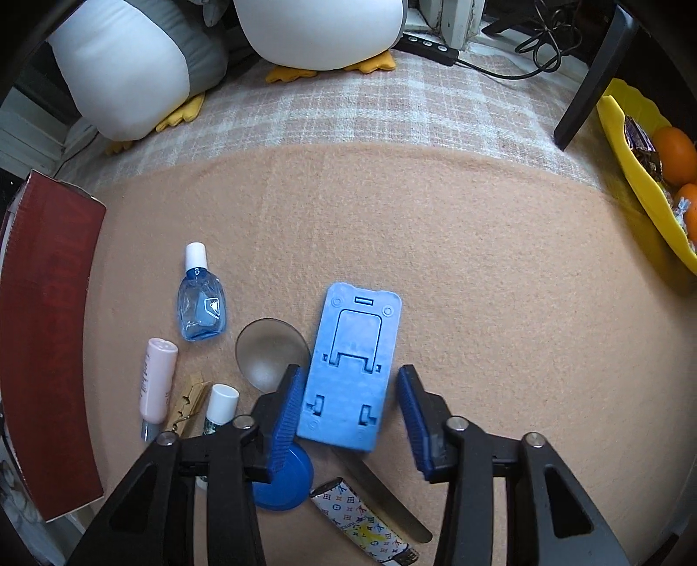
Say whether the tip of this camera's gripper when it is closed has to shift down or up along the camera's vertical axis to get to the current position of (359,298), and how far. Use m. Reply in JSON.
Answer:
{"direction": "up", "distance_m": 0.039}

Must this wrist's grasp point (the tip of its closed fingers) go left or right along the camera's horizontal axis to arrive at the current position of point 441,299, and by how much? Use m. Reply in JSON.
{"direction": "right", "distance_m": 0.045}

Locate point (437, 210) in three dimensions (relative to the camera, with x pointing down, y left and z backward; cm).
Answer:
(-5.1, -4.8, -13.6)

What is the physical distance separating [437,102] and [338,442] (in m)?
0.22

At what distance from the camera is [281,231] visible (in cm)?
14.4

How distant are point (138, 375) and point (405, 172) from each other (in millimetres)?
224

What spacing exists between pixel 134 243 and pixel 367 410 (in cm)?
20.5

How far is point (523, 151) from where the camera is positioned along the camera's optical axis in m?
0.14

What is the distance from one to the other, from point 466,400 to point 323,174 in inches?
5.84

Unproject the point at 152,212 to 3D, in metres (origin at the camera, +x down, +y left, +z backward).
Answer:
(-0.070, 0.152, -0.159)

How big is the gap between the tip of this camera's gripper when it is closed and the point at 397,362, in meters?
0.02

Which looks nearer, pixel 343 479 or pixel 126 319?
pixel 343 479

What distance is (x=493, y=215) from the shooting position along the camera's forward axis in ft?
0.43

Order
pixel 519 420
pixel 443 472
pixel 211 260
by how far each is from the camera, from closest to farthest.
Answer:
1. pixel 443 472
2. pixel 519 420
3. pixel 211 260

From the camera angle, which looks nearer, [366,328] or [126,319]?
[366,328]

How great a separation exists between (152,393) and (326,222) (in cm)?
14.5

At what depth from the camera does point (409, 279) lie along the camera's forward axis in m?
0.13

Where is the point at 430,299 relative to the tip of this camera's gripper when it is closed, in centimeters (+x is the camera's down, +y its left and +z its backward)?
(-3.8, -4.0, -0.2)

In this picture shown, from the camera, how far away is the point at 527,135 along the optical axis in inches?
5.34

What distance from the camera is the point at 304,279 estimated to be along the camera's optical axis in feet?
0.46

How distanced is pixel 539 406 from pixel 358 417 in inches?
4.13

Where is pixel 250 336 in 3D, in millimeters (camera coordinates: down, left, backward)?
(17, 50, -129)

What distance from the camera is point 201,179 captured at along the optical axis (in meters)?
0.16

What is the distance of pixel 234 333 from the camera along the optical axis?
140 mm

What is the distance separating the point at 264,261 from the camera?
14.3 cm

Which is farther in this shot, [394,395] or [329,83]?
[329,83]

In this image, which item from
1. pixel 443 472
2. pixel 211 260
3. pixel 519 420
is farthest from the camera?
pixel 211 260
